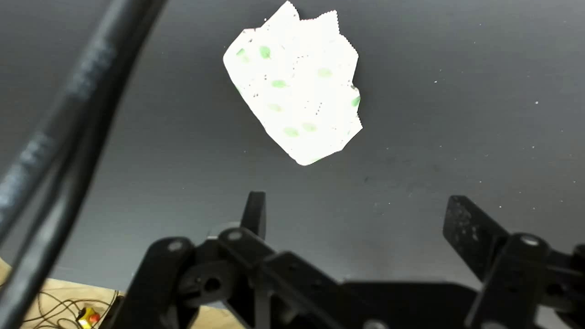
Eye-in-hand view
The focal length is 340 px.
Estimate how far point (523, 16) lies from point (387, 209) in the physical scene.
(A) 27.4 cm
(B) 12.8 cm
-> A
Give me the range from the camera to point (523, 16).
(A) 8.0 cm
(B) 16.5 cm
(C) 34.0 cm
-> C
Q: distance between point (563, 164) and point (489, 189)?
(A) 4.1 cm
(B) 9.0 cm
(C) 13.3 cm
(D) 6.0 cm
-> B
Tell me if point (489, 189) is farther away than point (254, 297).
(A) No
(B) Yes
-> B
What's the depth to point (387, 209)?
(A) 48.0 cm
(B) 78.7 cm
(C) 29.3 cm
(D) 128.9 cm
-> A
